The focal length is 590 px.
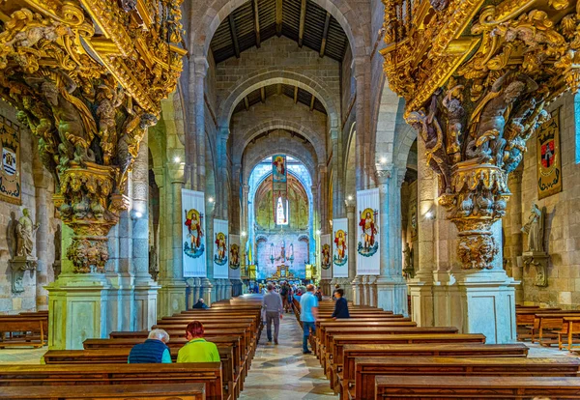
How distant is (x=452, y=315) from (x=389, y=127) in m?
8.41

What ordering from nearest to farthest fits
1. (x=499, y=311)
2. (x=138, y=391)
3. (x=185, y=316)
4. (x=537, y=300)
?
(x=138, y=391) < (x=499, y=311) < (x=185, y=316) < (x=537, y=300)

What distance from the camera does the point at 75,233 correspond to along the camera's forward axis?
812cm

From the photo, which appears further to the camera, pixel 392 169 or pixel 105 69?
pixel 392 169

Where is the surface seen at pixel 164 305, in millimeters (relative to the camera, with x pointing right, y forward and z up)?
(-3382, 16031, -2859)

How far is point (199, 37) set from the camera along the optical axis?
18.0m

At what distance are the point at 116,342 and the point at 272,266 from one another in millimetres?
53756

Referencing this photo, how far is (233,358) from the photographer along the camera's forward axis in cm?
747

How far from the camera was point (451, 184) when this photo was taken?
300 inches

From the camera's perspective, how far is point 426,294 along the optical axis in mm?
10109

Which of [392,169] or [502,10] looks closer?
[502,10]

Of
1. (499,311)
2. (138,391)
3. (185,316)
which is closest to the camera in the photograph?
(138,391)

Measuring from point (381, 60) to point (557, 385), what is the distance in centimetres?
1255

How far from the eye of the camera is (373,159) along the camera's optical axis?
16.9 m

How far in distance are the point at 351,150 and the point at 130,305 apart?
14506 mm

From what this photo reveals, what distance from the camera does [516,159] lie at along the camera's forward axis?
24.4ft

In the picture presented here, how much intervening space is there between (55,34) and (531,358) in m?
5.29

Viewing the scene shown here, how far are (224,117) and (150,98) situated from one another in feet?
58.0

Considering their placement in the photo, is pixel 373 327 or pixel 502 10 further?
pixel 373 327

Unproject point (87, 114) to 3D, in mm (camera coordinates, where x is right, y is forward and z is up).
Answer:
(-2509, 7352, 1060)

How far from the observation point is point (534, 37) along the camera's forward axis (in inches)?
218

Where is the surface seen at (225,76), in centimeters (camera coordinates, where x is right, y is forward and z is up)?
(-281, 2591, 538)

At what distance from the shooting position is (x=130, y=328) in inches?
388
